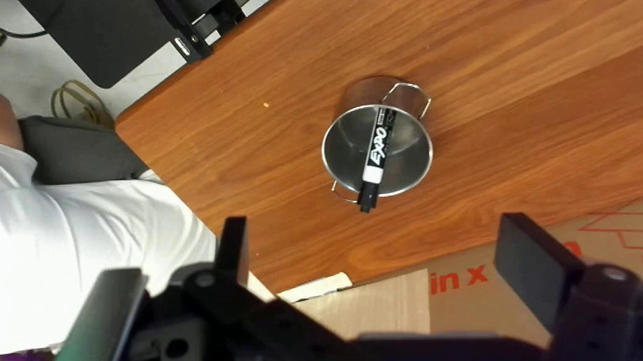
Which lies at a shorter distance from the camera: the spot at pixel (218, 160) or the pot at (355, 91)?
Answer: The pot at (355, 91).
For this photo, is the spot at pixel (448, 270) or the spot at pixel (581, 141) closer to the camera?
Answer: The spot at pixel (581, 141).
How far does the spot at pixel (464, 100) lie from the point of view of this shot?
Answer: ~44.1 centimeters.
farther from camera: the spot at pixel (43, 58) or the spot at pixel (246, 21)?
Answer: The spot at pixel (43, 58).
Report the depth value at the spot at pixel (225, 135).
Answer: ~51.7 centimeters.
